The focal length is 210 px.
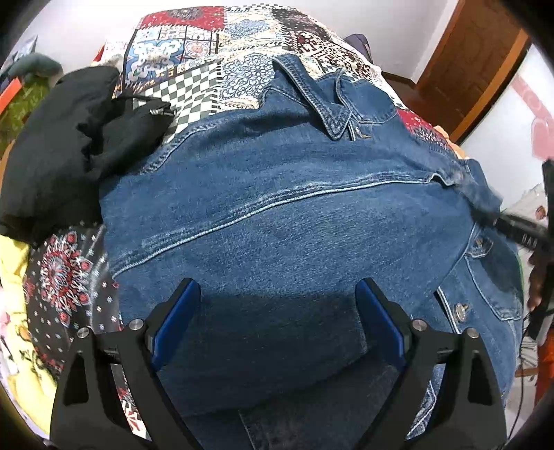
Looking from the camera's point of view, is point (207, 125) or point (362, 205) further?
point (207, 125)

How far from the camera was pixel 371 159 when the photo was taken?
0.603ft

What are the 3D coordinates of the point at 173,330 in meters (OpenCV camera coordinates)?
(-0.044, 0.046, 0.075)

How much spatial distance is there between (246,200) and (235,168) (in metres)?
0.036

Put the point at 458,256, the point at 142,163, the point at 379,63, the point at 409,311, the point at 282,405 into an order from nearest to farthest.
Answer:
the point at 282,405
the point at 409,311
the point at 458,256
the point at 142,163
the point at 379,63

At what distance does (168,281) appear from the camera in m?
0.116

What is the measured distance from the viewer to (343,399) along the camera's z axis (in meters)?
0.078

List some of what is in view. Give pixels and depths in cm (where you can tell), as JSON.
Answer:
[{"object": "blue denim jacket", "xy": [277, 208], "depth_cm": 14.1}, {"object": "patchwork bedspread", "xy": [215, 52]}, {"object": "wooden door", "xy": [467, 69]}, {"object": "black garment", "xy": [69, 138]}]

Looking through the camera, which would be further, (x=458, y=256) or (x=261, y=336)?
(x=458, y=256)

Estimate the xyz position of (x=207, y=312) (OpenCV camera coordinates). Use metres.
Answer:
(-0.038, 0.048, 0.104)

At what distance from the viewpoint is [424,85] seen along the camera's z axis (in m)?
1.326

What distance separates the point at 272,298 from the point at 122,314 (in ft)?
0.339

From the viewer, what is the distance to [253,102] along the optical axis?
20.8 cm

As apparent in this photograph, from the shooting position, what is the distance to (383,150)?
7.83 inches

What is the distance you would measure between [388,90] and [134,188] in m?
0.595

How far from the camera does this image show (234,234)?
130 millimetres

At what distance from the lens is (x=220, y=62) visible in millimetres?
254

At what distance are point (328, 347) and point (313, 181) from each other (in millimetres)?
114
